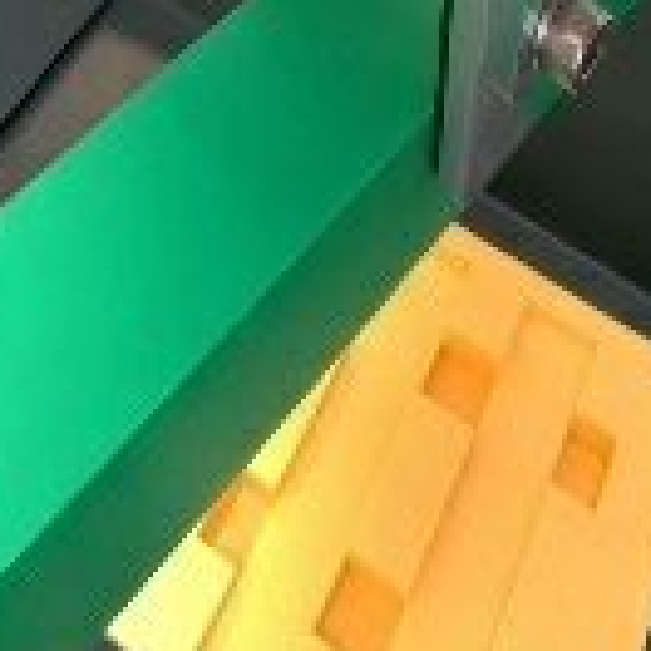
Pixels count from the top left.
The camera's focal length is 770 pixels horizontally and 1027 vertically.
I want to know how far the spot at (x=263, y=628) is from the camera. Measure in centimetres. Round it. Around 37 centimetres
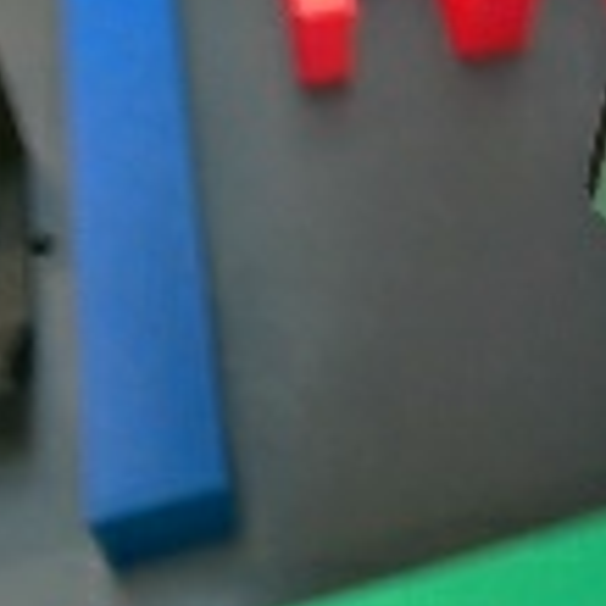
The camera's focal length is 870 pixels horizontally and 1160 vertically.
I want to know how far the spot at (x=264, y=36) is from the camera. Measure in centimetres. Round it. Around 34 centimetres
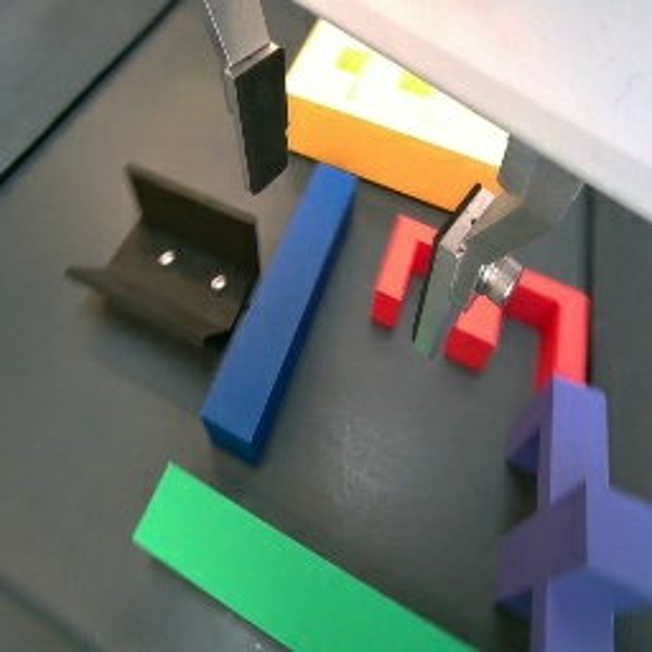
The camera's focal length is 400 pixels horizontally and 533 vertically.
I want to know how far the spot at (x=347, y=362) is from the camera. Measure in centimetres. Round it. Around 31 centimetres
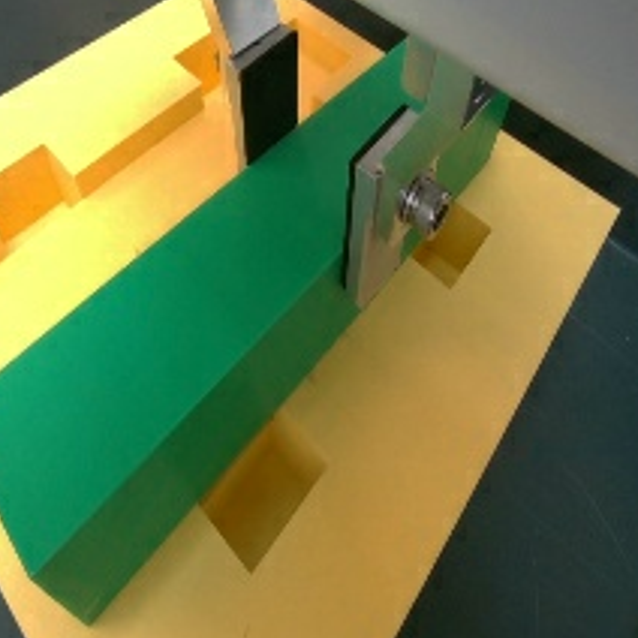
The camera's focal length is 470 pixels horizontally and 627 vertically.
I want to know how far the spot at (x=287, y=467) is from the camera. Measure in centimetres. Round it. Around 16 centimetres
